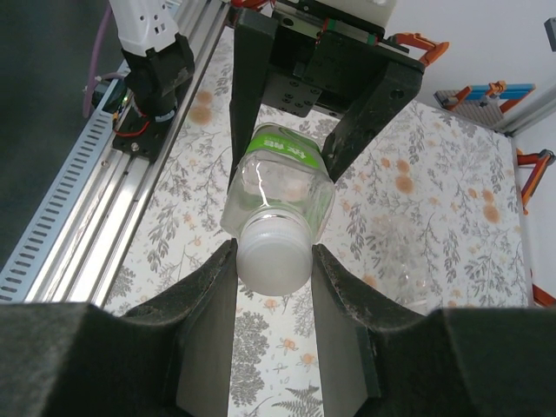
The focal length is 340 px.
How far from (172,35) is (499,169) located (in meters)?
0.718

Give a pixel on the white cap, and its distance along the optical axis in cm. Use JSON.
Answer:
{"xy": [271, 243], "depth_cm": 13.6}

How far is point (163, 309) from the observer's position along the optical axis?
0.250 feet

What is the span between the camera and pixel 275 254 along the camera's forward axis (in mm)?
137

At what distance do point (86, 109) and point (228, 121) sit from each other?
0.229m

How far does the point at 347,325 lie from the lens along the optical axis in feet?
0.233

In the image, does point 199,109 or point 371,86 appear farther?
point 199,109

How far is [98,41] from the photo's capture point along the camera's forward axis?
424 mm

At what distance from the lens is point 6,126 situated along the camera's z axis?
505mm

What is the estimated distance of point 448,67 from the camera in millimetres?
756

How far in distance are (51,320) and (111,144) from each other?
565mm

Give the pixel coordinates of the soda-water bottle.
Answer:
[276, 187]

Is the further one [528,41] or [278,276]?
[528,41]

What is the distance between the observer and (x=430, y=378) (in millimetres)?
41

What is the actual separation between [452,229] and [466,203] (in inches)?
3.05

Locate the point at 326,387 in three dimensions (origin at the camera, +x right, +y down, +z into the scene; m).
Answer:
(0.014, 0.054, 0.103)

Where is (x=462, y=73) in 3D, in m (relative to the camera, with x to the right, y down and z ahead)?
(0.412, -0.301, 0.762)

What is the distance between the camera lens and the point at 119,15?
403mm

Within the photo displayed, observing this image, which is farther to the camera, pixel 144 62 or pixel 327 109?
pixel 144 62
